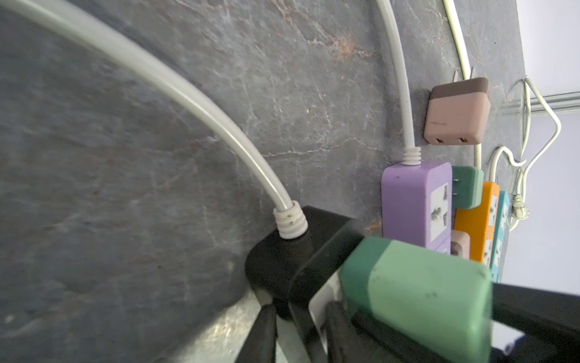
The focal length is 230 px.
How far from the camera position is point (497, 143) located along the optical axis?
0.394 meters

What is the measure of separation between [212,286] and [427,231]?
0.135m

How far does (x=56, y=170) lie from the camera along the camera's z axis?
0.066m

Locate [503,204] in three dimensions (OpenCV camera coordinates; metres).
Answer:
(0.296, 0.029, 0.311)

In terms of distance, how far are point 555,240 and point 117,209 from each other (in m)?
0.838

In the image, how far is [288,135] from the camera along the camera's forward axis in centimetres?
11.4

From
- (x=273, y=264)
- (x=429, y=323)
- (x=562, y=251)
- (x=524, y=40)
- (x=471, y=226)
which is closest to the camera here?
(x=429, y=323)

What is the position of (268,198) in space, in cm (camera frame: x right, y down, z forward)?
(-1.0, 0.8, 11.0)

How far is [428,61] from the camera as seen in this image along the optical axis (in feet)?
0.664

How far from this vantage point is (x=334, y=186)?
138 mm

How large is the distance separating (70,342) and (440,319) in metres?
0.110

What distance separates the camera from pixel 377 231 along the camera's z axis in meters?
0.171

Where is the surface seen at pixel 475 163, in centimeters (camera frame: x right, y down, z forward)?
(23.6, -2.2, 28.7)

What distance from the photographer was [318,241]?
9.5 cm

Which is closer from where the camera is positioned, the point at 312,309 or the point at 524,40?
the point at 312,309

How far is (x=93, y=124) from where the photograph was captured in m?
0.070

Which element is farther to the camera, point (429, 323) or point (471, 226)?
point (471, 226)

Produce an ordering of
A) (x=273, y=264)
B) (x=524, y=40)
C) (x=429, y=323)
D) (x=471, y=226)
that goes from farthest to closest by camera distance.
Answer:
(x=524, y=40), (x=471, y=226), (x=273, y=264), (x=429, y=323)

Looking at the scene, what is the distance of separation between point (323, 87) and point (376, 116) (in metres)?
0.053

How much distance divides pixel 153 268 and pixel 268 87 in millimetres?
82

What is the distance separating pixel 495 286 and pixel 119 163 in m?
0.144

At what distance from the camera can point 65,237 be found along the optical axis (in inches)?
2.67

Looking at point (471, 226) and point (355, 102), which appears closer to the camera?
point (355, 102)
